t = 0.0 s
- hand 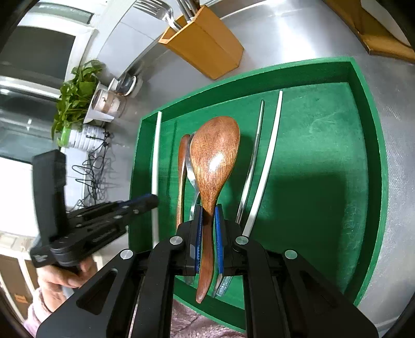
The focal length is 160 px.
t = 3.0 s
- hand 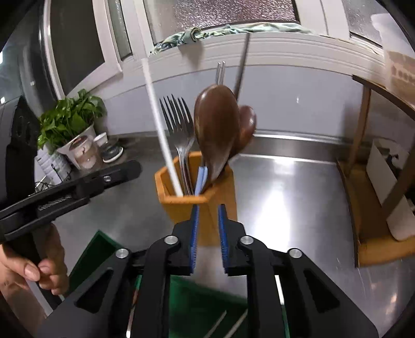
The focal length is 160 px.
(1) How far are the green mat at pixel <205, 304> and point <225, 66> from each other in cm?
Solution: 36.5 centimeters
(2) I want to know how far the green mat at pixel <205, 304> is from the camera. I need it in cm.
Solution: 13.1 centimeters
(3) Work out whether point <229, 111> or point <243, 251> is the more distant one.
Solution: Point <229, 111>
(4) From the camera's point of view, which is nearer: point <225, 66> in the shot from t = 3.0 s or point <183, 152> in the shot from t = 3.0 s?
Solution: Point <183, 152> in the shot from t = 3.0 s
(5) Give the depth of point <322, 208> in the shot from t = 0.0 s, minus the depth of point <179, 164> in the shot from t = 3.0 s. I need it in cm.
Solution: -8.8 centimeters
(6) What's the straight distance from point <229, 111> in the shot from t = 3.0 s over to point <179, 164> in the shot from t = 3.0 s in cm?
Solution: 10.8 centimeters
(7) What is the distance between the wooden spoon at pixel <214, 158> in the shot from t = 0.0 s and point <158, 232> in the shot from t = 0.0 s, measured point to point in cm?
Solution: 17.6 centimeters
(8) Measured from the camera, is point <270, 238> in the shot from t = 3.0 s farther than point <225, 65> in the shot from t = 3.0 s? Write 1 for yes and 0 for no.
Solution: 0
